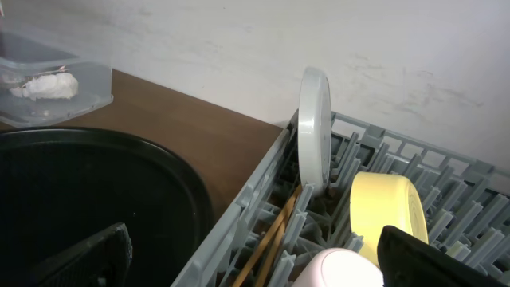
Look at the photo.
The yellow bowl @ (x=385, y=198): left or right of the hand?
Right
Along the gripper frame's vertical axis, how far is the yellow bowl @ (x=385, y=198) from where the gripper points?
8.6 centimetres down
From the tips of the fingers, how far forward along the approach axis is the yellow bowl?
About 13.9 centimetres
